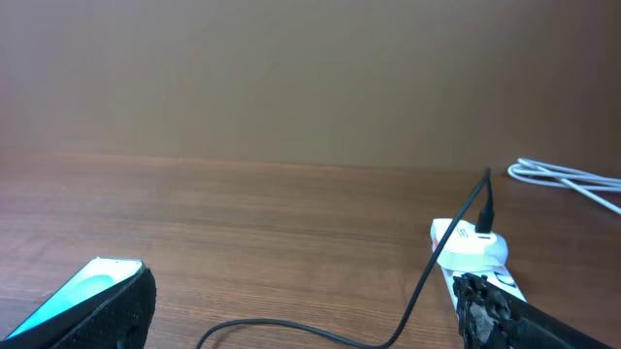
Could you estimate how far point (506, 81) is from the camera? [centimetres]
Somewhere near 54.2 centimetres.
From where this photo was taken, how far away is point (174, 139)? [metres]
0.663 metres, roughly.
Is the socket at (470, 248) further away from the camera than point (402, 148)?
No
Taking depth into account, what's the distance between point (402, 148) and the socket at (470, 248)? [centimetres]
Straight line: 31.6 centimetres.
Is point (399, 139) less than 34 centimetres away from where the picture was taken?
No
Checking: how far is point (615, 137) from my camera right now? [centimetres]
The camera is 56.0 centimetres from point (615, 137).
